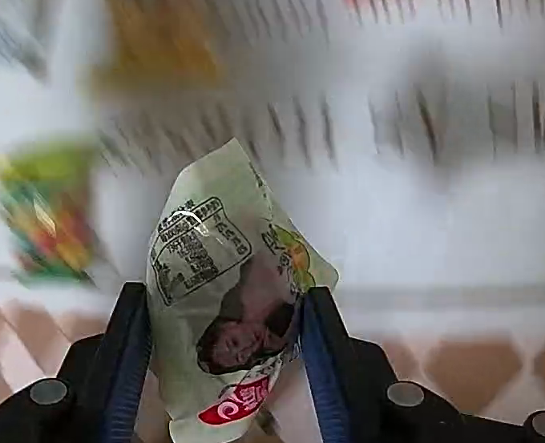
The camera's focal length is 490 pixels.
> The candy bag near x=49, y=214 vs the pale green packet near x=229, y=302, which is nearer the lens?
pale green packet
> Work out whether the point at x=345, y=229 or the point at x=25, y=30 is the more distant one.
point at x=25, y=30
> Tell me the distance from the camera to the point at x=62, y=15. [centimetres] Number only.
25.5
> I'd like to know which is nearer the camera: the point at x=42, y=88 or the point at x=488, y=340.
point at x=488, y=340
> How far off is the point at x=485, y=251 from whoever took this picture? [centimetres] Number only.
20.9
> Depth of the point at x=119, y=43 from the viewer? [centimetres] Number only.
24.7
